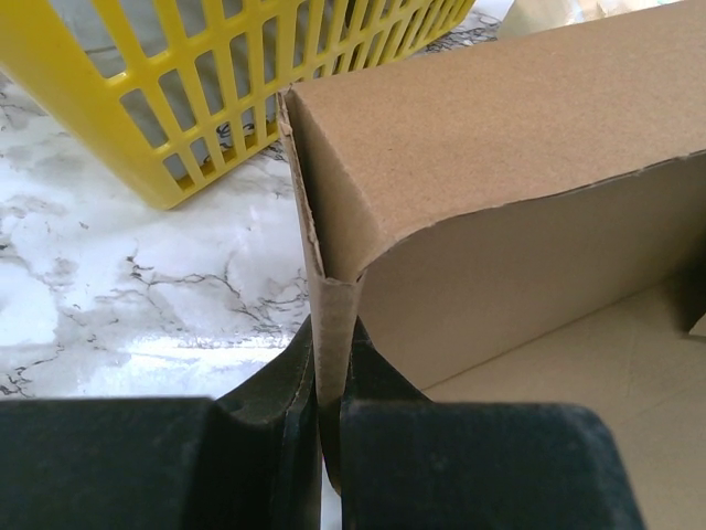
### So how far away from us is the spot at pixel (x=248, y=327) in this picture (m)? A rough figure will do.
0.24 m

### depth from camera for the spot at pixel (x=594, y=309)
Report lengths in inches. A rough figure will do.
10 in

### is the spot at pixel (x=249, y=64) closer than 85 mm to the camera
no

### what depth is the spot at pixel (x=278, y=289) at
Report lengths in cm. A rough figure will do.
24 cm

